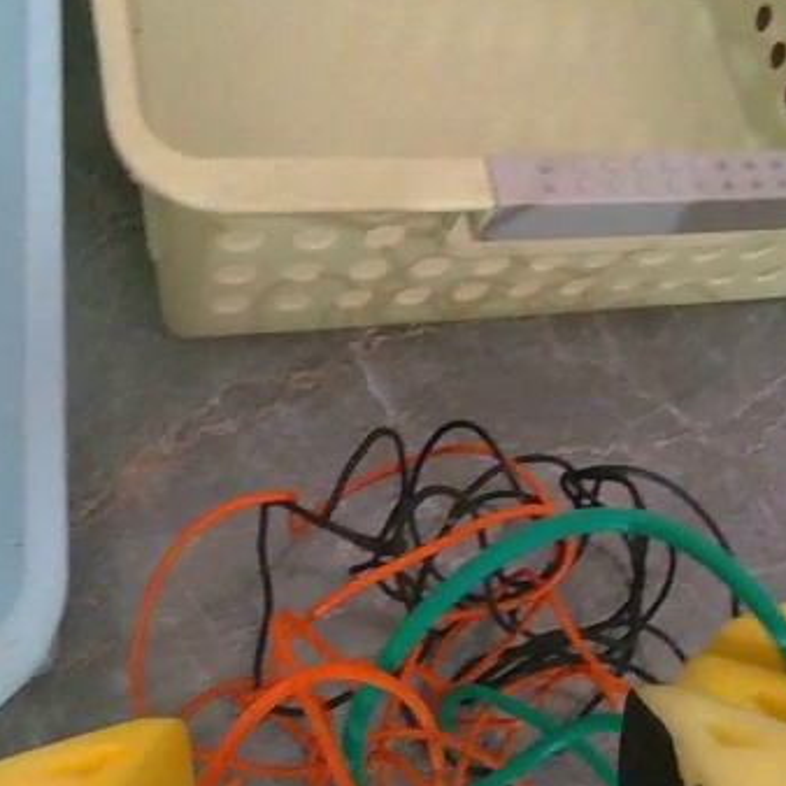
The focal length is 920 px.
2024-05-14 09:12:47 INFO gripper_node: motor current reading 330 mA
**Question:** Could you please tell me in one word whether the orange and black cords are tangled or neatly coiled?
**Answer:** Tangled

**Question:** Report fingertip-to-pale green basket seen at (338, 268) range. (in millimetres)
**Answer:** Approx. 123 mm

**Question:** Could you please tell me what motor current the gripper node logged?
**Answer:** The gripper node logged a motor current of 330 mA.

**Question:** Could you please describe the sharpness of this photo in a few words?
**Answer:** Slightly soft and grainy

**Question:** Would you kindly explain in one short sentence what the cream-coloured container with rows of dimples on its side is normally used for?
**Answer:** It is normally used for storing and carrying items.

